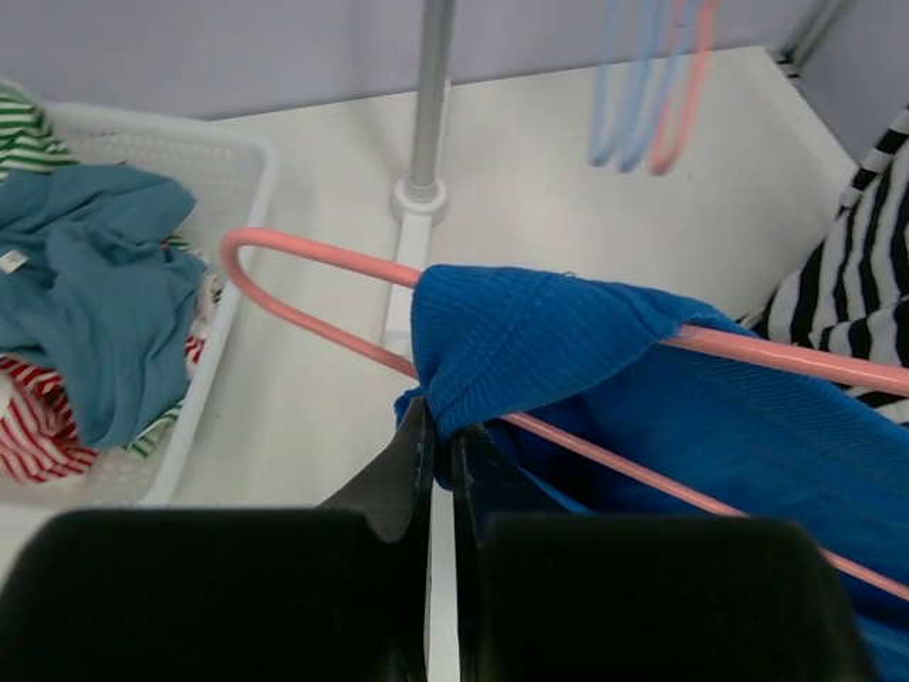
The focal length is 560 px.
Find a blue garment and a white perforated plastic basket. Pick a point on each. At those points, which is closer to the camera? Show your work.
Blue garment: at (100, 306), depth ~ 39.8 cm
White perforated plastic basket: at (229, 166), depth ~ 50.5 cm
Depths: 39.8 < 50.5
Closer: blue garment
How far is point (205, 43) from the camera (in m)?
0.556
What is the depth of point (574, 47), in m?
0.698
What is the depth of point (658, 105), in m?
0.696
